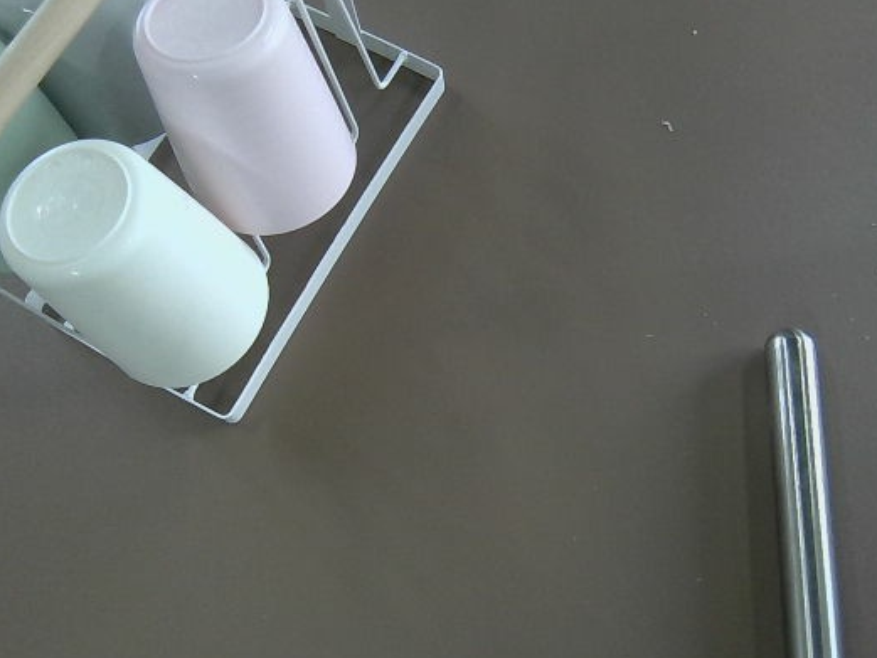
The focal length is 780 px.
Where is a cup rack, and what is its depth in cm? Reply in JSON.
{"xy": [275, 339], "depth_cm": 41.1}
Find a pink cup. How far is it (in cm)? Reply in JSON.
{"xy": [256, 128], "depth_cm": 29.3}
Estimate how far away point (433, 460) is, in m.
0.40
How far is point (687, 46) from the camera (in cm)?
45.2
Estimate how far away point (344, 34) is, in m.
0.45
